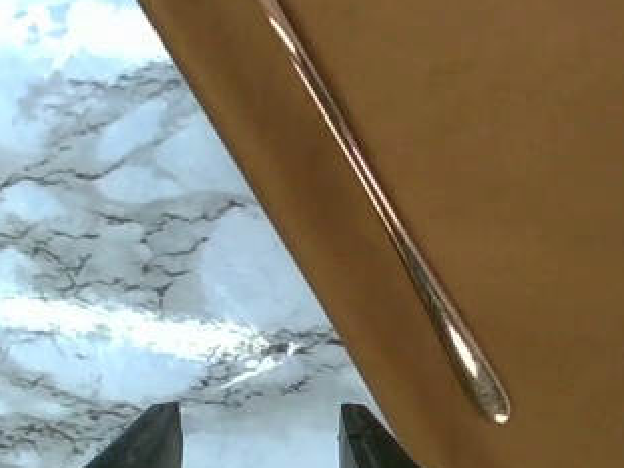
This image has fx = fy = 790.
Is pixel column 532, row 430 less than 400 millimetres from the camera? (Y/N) Y.
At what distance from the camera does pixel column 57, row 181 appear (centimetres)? It's roughly 26.4 centimetres from the lens.
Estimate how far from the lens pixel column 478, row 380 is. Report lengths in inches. Pixel column 478, row 380 sits about 9.9 inches away.
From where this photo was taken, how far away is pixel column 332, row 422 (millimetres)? It's 265 millimetres away.
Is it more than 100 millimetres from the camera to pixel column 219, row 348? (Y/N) Y.
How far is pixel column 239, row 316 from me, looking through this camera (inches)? 10.3 inches from the camera.
